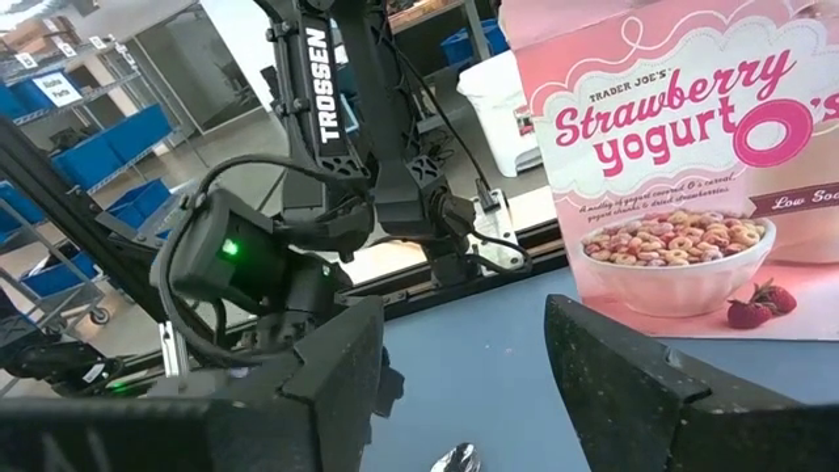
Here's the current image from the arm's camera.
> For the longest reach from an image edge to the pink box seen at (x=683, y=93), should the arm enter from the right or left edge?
left
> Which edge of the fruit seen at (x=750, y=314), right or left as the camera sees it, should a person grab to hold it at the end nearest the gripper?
left
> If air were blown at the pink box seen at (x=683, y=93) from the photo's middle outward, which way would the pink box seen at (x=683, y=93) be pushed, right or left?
right
